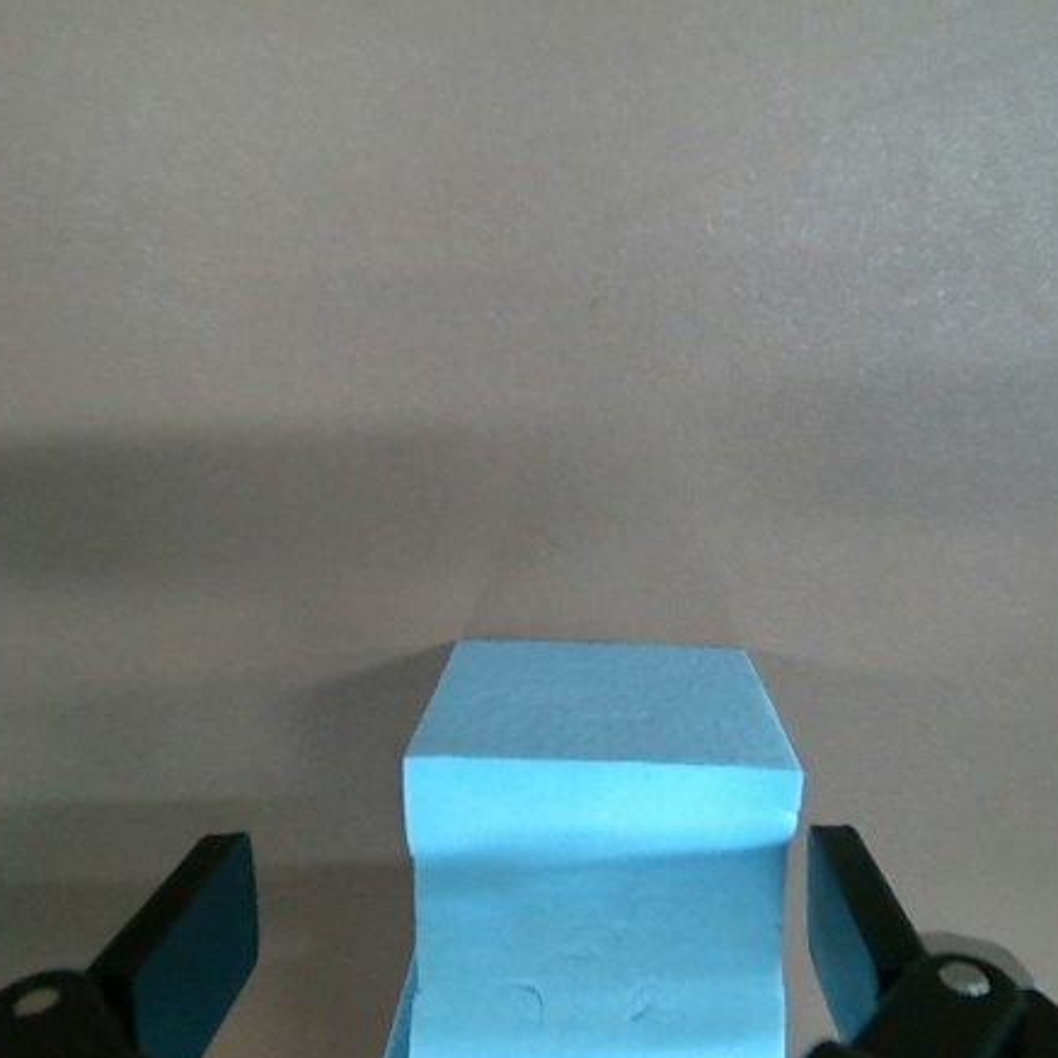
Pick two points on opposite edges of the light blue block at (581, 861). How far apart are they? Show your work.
Real size: about 5.5 cm
Endpoints: (415, 861), (783, 861)
Size in pixels = 783 - 415 = 368 px
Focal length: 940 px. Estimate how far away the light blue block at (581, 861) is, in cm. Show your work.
Distance from the camera = focal length * real size / size in pixels = 940 * 5.5 / 368 = 14.0 cm
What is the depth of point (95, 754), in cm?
20.1
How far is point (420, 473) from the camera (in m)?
0.191
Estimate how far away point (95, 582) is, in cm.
19.5
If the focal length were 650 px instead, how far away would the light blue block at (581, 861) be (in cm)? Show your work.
Distance from the camera = focal length * real size / size in pixels = 650 * 5.5 / 368 = 9.7 cm
